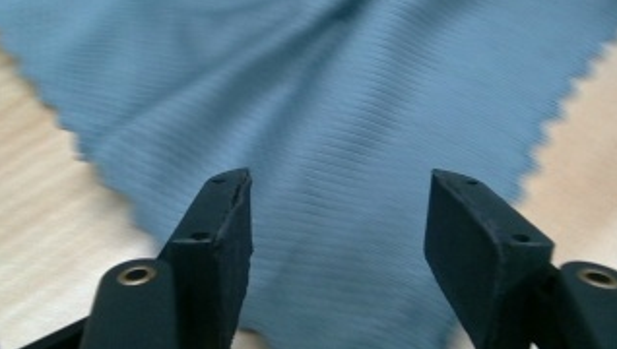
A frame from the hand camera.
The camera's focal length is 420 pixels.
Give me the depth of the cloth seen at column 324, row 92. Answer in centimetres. 15.8
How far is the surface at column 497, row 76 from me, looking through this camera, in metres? 0.163
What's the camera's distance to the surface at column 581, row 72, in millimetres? 164
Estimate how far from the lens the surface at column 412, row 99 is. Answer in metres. 0.156
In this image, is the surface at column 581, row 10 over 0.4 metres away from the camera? No.
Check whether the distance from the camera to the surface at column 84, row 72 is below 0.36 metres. Yes.
